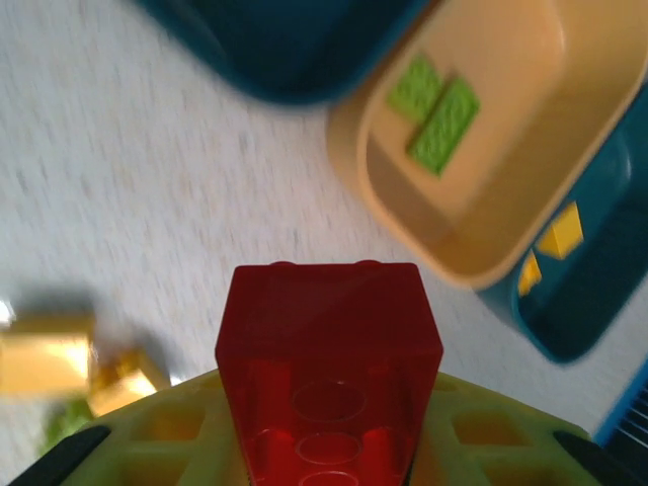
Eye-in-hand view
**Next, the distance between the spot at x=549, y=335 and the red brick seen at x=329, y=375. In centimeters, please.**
39.2 cm

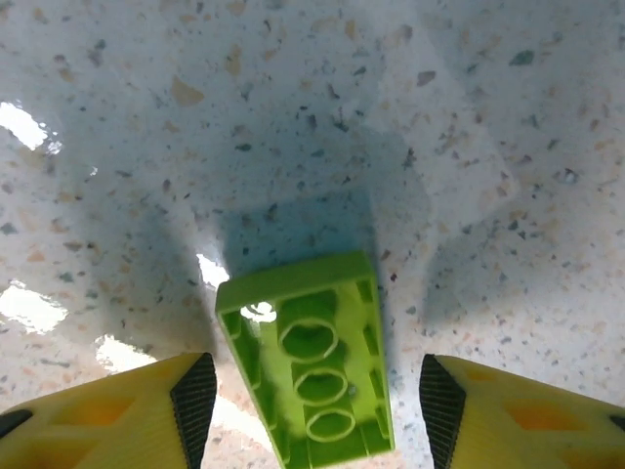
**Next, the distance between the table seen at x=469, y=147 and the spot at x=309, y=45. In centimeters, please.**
3.8 cm

